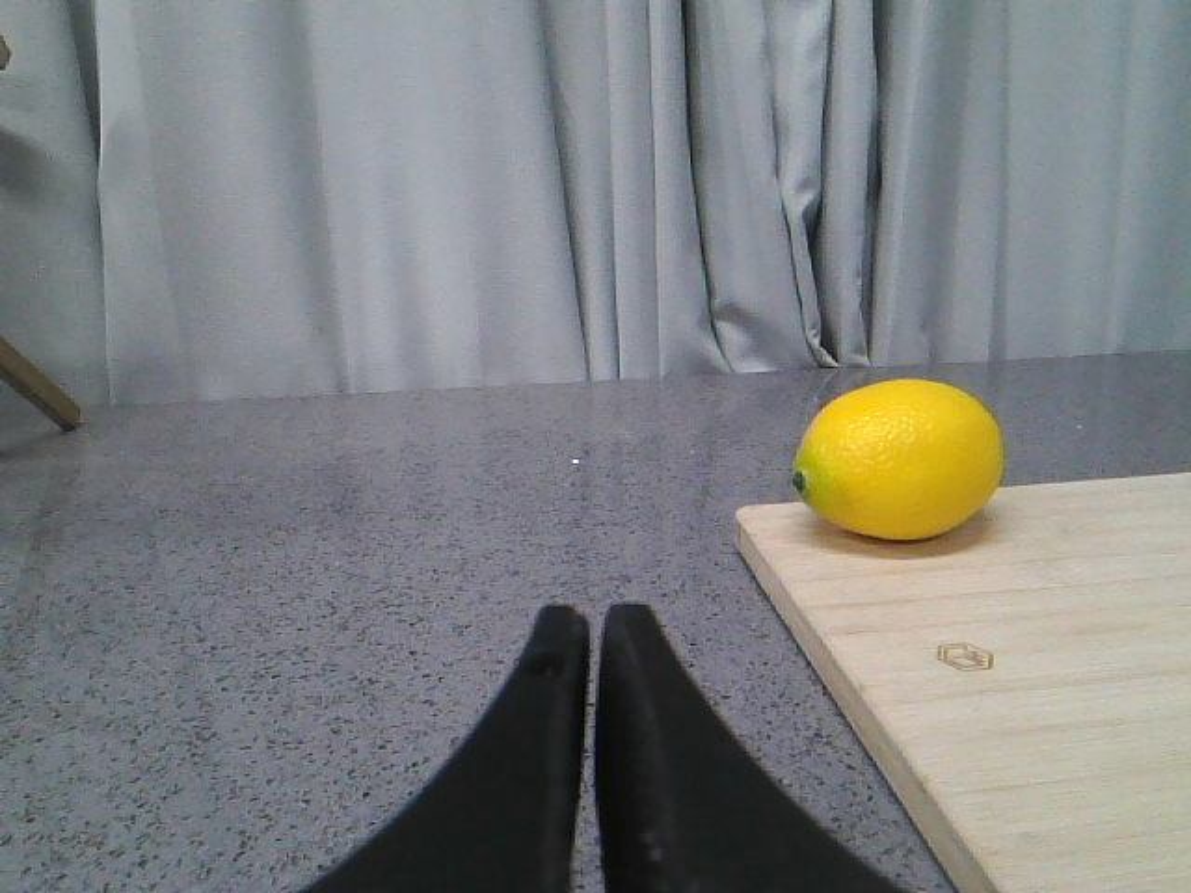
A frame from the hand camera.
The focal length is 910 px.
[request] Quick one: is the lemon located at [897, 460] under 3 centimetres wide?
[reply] No.
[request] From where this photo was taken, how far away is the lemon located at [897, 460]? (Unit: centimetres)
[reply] Around 35.2 centimetres.
